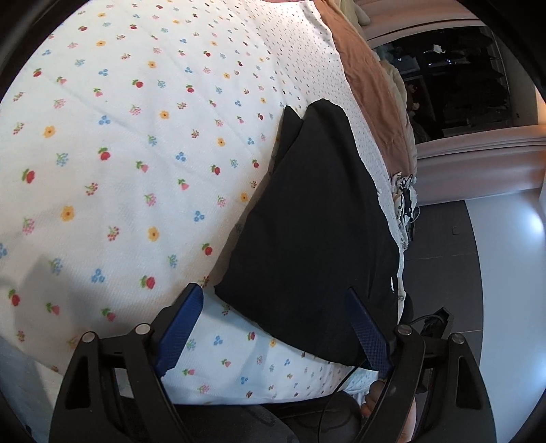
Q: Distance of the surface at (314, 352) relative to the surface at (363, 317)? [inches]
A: 5.1 in
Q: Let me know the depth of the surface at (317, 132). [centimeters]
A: 23.0 cm
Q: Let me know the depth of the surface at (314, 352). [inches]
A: 7.3 in
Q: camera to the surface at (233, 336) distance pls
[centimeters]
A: 12.3 cm
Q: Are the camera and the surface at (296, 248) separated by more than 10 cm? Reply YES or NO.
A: YES
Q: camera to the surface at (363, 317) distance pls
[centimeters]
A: 8.6 cm
